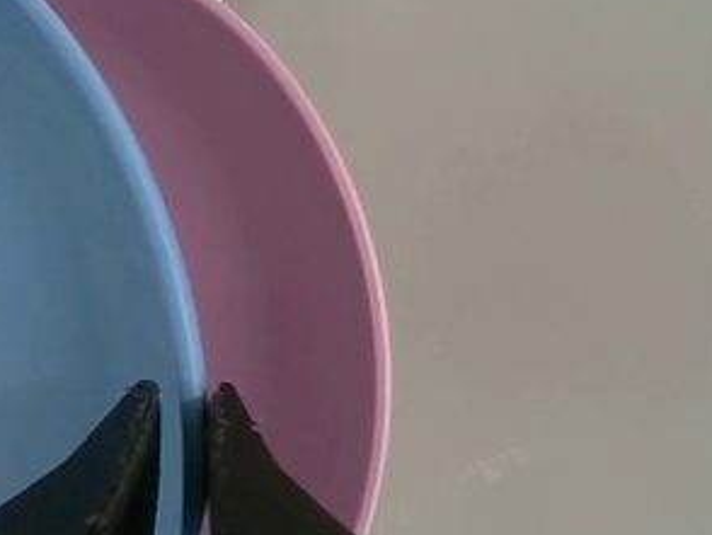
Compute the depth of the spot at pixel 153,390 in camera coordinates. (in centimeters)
14.0 cm
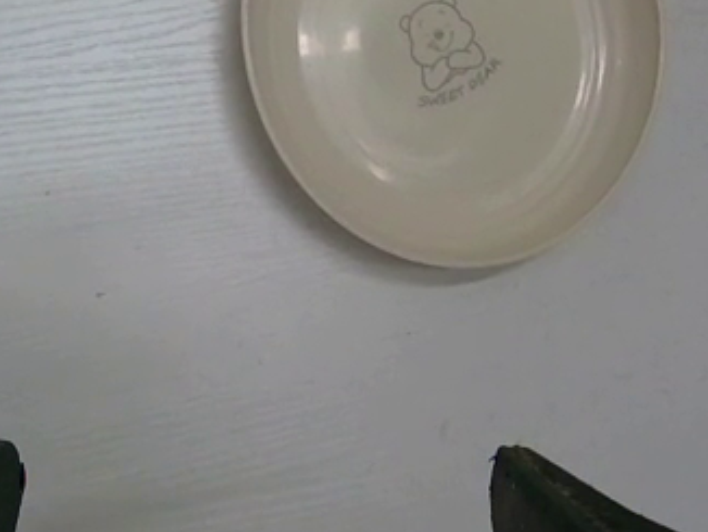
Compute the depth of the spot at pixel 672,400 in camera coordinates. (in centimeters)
44.8 cm
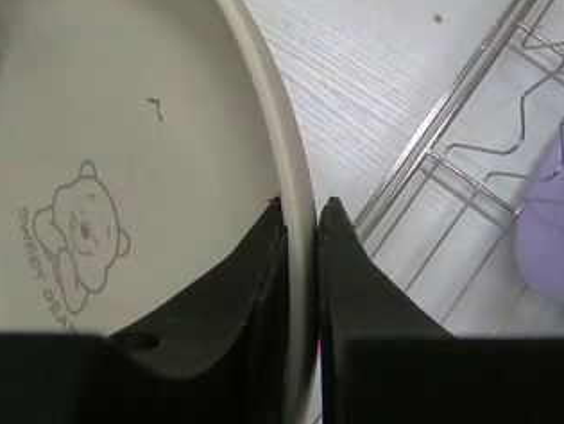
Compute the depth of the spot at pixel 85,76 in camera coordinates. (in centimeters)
19.3 cm
